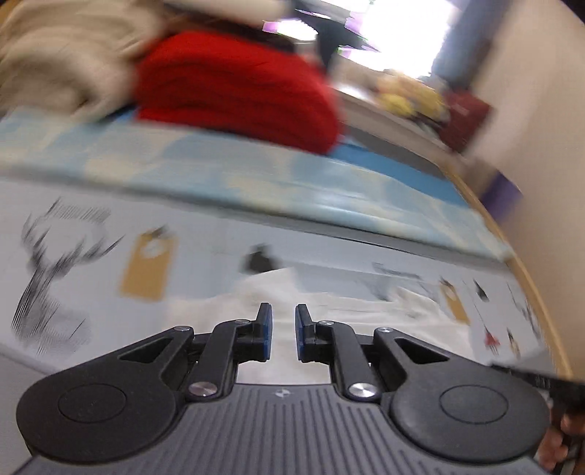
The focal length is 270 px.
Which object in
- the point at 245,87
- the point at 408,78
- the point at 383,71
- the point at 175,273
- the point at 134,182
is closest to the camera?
the point at 175,273

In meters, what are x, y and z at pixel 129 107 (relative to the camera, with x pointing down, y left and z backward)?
(-0.380, 0.434, -0.594)

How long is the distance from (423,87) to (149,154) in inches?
51.73

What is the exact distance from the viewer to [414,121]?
1190 millimetres

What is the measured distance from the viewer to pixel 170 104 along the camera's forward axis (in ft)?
1.878

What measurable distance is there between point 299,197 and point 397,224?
0.253 metres

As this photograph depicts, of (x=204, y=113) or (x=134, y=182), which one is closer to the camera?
(x=134, y=182)

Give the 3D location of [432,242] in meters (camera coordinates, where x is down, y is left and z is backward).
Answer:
(-0.008, -0.390, -0.651)

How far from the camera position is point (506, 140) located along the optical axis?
1115 millimetres

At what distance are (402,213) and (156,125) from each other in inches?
26.85

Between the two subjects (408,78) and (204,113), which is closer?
(204,113)

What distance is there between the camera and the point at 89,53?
408 millimetres

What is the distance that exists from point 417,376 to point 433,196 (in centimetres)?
100.2

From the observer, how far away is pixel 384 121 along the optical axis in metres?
1.121

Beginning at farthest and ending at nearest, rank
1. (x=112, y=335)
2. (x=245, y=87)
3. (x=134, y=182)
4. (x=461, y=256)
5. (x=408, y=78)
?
(x=408, y=78), (x=461, y=256), (x=245, y=87), (x=134, y=182), (x=112, y=335)

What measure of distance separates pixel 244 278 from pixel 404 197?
59.9cm

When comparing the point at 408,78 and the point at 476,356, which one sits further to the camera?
the point at 408,78

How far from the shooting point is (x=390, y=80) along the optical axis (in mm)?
1162

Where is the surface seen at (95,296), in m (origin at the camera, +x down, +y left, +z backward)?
(0.065, 0.239, -0.278)

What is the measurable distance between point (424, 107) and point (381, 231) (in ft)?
3.265

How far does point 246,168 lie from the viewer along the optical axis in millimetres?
571

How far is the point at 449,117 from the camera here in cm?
118.7

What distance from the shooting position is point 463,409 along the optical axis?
4.5 centimetres
